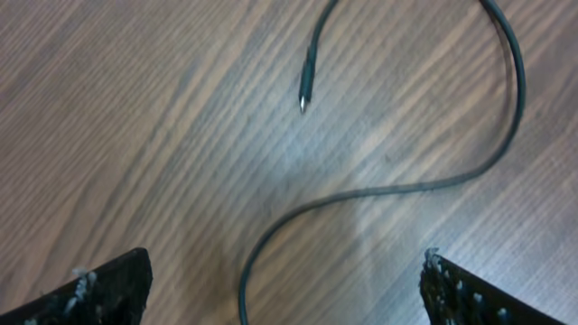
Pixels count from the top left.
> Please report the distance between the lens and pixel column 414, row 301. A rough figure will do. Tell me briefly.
18 cm.
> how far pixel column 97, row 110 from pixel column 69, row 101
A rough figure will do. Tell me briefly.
Straight line: 2 cm.
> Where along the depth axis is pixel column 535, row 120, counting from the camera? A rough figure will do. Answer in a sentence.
It's about 18 cm away.
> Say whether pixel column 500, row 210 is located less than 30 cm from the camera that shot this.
Yep
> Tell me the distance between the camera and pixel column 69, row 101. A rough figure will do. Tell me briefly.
Around 20 cm.
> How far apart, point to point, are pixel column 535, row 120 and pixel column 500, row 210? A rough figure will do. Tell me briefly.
Roughly 6 cm in a straight line.
